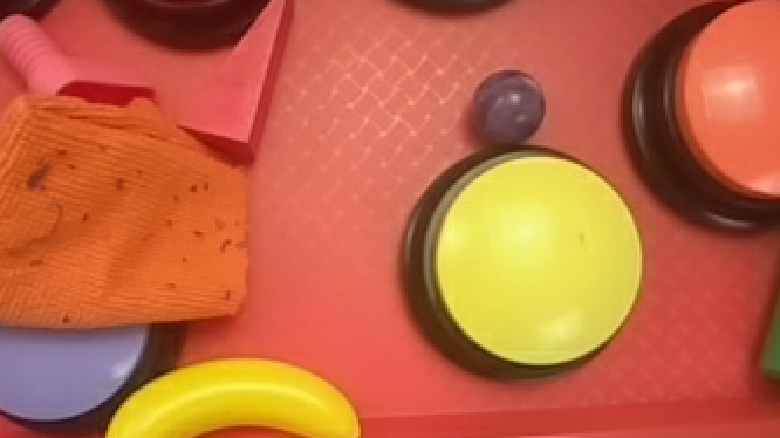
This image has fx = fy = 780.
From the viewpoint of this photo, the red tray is 290 mm away.
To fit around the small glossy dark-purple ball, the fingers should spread 26 mm.
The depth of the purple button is 260 mm.
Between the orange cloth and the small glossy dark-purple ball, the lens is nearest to the orange cloth.
